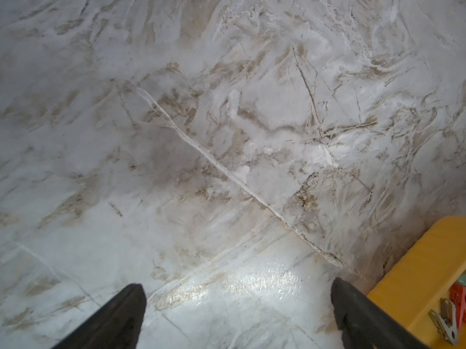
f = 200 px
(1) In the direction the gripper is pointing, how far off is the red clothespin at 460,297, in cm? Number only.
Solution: 10.3
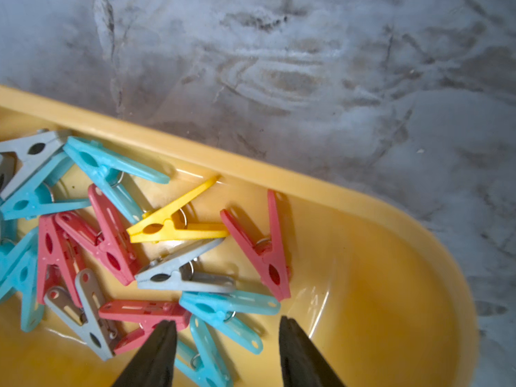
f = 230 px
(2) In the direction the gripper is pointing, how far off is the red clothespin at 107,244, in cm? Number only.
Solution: 4.1
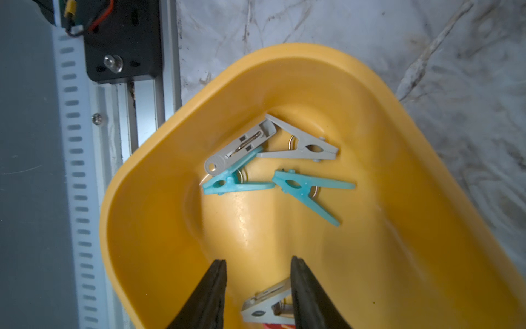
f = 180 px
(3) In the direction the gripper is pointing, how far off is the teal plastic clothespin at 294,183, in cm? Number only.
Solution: 5.2
